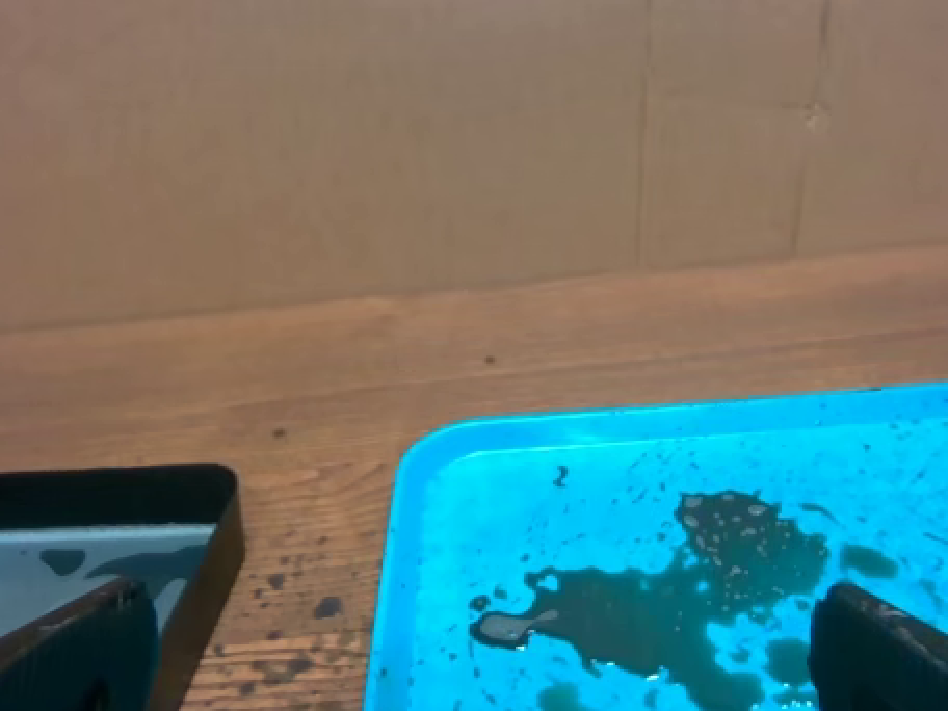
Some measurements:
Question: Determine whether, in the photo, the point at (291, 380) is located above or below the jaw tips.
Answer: above

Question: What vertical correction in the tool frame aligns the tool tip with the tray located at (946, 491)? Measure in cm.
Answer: 12.7 cm down

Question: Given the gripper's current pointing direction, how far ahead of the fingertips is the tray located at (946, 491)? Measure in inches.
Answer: 8.1 in

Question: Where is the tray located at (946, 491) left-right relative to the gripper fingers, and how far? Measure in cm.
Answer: 23.2 cm right

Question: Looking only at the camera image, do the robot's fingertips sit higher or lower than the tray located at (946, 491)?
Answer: lower

